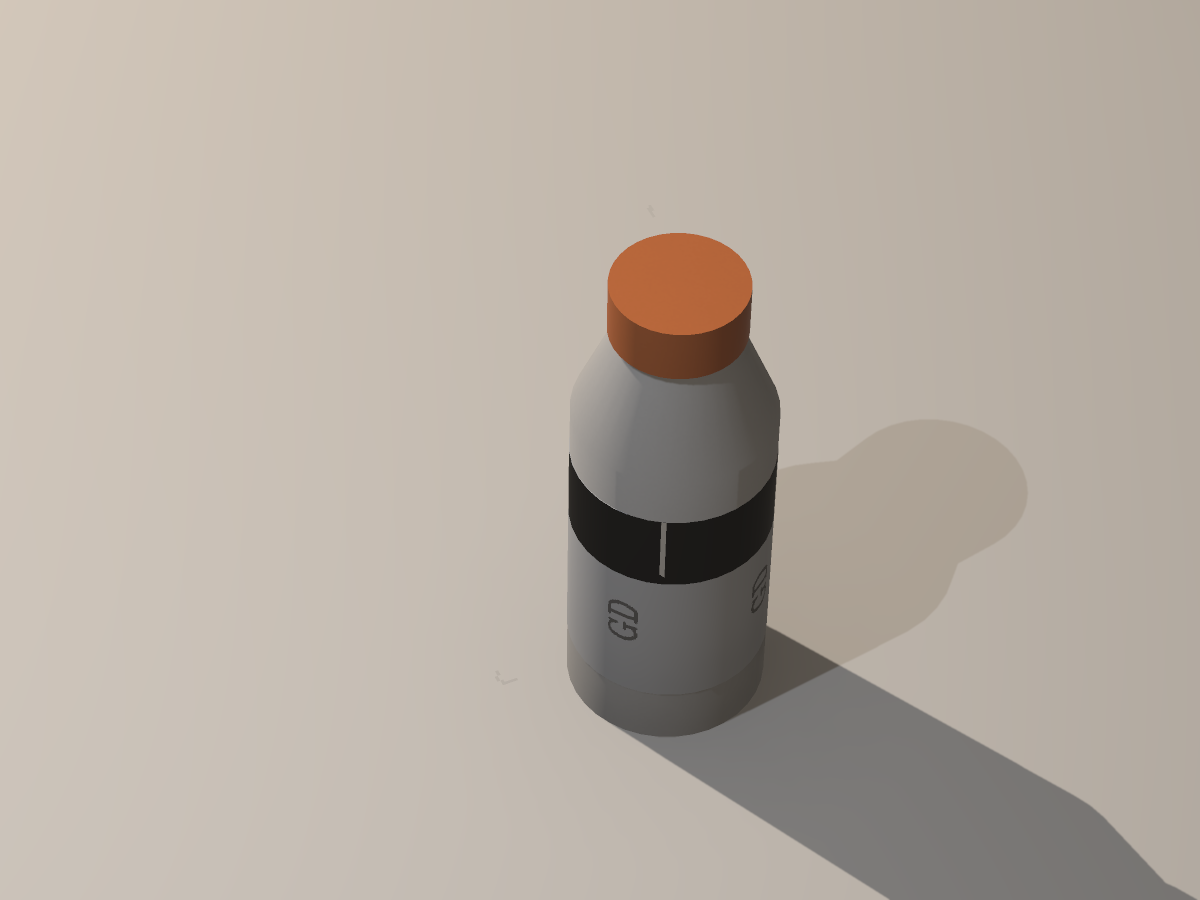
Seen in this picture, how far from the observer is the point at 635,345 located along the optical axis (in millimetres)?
825

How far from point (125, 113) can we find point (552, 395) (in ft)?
0.491

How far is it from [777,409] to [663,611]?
0.173ft

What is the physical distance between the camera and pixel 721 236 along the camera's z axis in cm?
101.2

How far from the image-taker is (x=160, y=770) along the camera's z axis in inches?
35.18

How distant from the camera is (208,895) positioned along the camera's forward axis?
87.0 cm

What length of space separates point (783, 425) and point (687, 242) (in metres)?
0.139

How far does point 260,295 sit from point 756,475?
192 mm

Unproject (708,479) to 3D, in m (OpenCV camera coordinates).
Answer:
(0.023, 0.006, 0.841)

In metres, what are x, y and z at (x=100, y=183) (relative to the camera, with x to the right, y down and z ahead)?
(-0.127, -0.068, 1.022)

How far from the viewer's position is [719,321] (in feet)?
2.693

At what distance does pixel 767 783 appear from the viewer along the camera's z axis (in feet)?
2.931

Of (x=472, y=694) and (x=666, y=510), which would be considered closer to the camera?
(x=666, y=510)

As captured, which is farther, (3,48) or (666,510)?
(3,48)

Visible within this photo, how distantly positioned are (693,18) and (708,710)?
243 mm

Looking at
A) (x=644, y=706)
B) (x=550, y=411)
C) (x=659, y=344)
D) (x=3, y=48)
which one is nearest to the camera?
(x=659, y=344)

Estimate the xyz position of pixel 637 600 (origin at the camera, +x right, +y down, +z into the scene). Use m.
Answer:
(0.008, 0.033, 0.869)

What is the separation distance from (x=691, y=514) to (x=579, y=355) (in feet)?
0.467

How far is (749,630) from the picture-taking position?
88.8 cm

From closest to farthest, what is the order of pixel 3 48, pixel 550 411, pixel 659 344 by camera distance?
pixel 659 344
pixel 550 411
pixel 3 48

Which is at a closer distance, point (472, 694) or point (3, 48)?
point (472, 694)

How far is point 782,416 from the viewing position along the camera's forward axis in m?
0.970

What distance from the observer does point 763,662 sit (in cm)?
91.5
